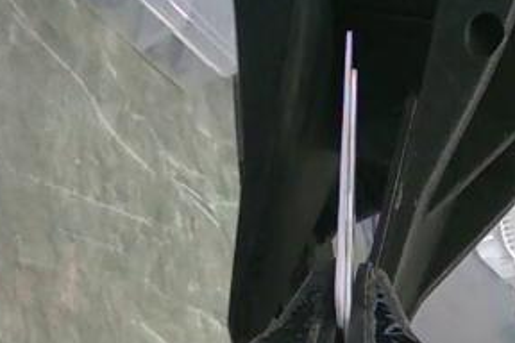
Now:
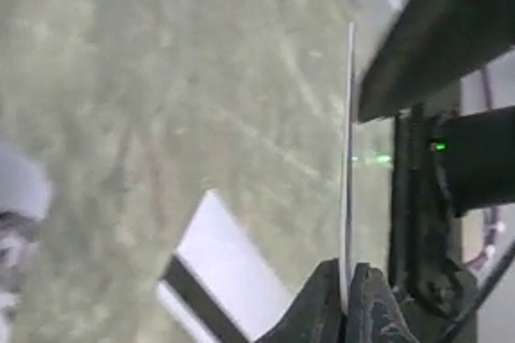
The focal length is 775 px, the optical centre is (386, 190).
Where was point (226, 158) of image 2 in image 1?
[40, 216]
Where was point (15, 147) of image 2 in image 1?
out of view
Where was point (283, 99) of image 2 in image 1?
[102, 159]
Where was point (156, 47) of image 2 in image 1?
out of view
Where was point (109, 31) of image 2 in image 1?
out of view
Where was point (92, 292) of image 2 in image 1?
out of view
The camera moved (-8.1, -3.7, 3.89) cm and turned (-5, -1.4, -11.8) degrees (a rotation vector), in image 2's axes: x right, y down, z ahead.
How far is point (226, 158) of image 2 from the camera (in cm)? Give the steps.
In image 1: (40, 216)
Lens distortion: small
Without the rotation = (40, 216) rotated by (5, 1.4, 11.8) degrees = (70, 80)
Parallax in x = 70 − 226 = -156 px
Pixels from centre = 70 − 386 = -316 px
Depth = (focal length × move right − pixels from centre × move ahead) ÷ parallax = (775 × (-8.1) − (-316) × 3.89) ÷ (-156) = (-6277.5 − (-1229.24)) ÷ (-156) = -5048.26 ÷ (-156) = 32.4 cm
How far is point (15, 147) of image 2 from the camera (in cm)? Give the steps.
In image 1: out of view, so can't triangulate
Estimated depth ≈ 22.5 cm
